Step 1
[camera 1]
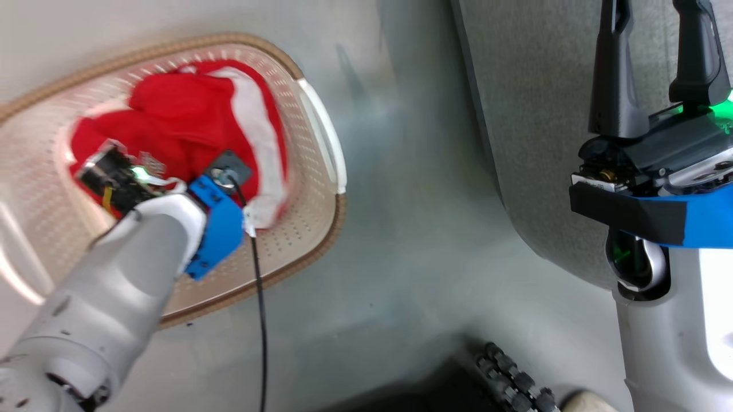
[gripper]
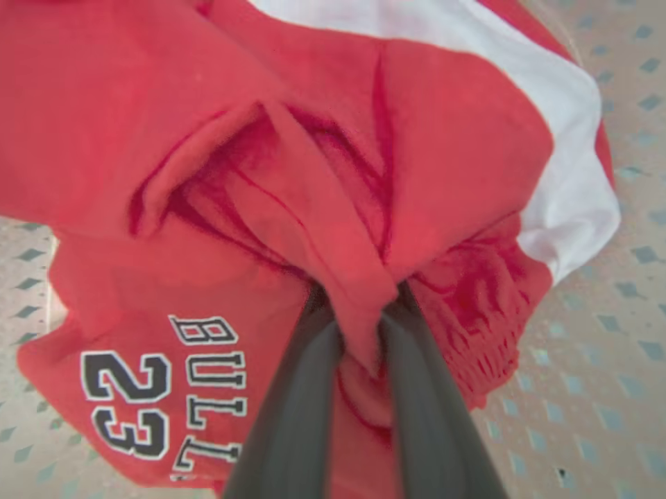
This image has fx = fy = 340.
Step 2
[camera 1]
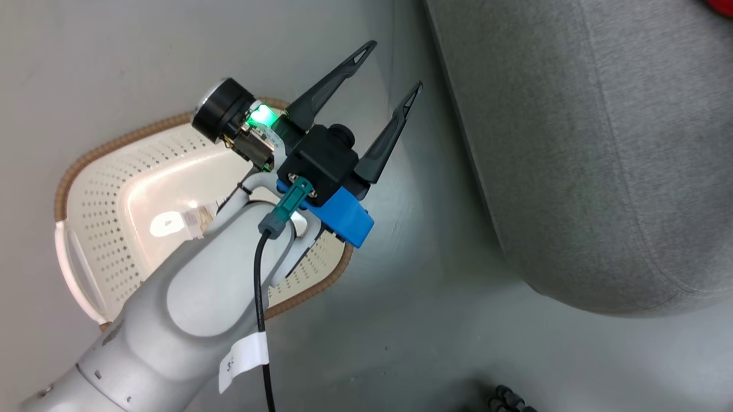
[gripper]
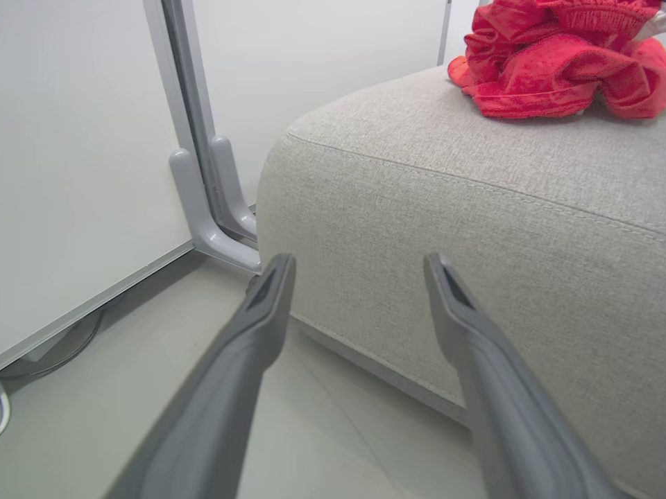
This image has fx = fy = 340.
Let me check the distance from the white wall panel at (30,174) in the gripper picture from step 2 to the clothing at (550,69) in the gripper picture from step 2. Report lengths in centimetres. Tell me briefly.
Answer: Roughly 56.2cm in a straight line.
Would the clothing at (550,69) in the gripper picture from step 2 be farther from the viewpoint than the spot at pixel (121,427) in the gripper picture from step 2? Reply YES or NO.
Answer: NO
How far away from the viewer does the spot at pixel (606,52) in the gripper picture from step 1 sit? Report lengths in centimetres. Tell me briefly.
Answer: Roughly 9.7cm from the viewpoint.
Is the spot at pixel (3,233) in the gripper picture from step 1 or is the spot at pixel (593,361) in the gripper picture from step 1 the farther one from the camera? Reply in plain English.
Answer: the spot at pixel (3,233) in the gripper picture from step 1
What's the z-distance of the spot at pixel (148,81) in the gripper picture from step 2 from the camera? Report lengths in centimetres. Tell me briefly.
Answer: 49.5cm or so.
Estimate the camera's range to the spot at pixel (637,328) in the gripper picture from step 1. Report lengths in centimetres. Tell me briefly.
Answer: It's roughly 8.8cm from the lens.
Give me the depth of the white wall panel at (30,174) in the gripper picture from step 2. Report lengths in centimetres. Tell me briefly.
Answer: It's 42.5cm away.
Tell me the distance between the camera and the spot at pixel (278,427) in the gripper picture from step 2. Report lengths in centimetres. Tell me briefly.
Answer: About 45.5cm from the camera.
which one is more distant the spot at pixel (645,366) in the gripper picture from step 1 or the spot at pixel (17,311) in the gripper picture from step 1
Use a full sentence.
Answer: That's the spot at pixel (17,311) in the gripper picture from step 1.
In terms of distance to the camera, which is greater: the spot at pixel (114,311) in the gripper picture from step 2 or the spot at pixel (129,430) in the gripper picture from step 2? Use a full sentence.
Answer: I'd go with the spot at pixel (114,311) in the gripper picture from step 2.
